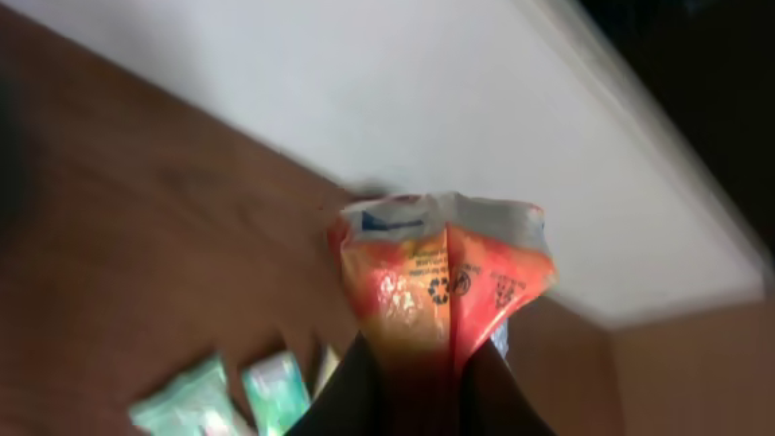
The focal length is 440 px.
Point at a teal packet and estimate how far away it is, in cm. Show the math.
Pixel: (272, 381)
Endpoints: (250, 403), (304, 386)
Size in pixels = sqrt((304 - 250)^2 + (403 - 386)^2) = 57 px
Physical size: about 5.3 cm
Distance from the camera = focal length * physical size / size in pixels = 440 * 5.3 / 57 = 40.9 cm
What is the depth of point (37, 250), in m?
0.367
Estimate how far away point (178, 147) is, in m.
0.485
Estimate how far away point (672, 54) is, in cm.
56.1
